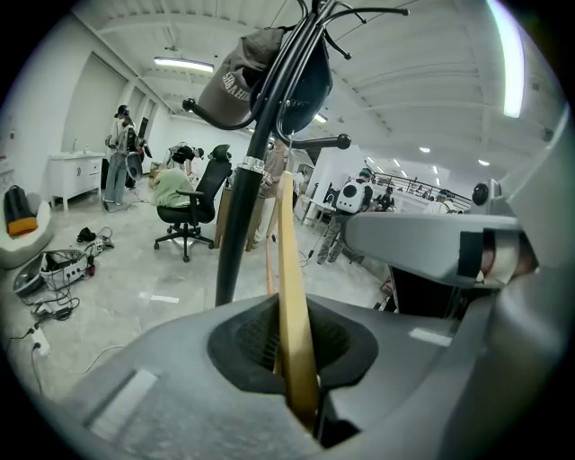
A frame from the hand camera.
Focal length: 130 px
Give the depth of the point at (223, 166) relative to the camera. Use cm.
127.8 cm, roughly.
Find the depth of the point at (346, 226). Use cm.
About 8.6 cm.
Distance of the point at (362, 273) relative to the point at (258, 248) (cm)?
The distance is about 198.6 cm.
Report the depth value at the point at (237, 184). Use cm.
It's about 22.5 cm away.
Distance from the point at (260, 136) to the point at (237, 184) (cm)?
Just about 9.3 cm.
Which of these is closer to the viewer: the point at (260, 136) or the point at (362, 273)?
Going with the point at (260, 136).
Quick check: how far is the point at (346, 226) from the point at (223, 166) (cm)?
Roughly 153.6 cm.
